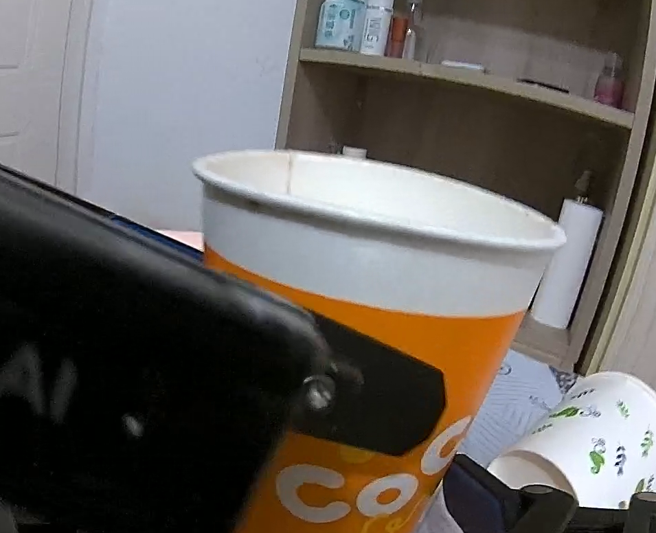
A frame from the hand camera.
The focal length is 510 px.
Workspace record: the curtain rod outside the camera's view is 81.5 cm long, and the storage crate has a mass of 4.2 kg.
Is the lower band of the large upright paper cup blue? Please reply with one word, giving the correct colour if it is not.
Orange
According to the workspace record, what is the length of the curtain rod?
It is 81.5 cm.
Work out how far the leaf-print cup @ (593,451) is from the surface at (357,126). Measure in cm. Digits only.
84.3
Is the surface at (225,198) more remote from the camera than the leaf-print cup @ (593,451)? Return a boolean.
False
Compute the depth of the surface at (561,435) in camera coordinates. Measure in cm. Digits only.
18.1
Next: depth of the surface at (357,126) minus depth of the surface at (363,323). Measure in cm. Digits only.
84.9
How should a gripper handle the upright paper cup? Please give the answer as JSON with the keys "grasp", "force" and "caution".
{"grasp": "close the jaws around opposite sides of the cup wall", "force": "gentle", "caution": "avoid crushing the thin wall and keep the cup upright in case it holds liquid"}
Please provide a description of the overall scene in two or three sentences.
A large paper cup with printed lettering stands upright in the foreground, partly hidden by a black device. A second paper cup with a small printed pattern lies tilted at the lower right. Behind them are a pale wall and a wooden shelving unit holding several bottles and containers.
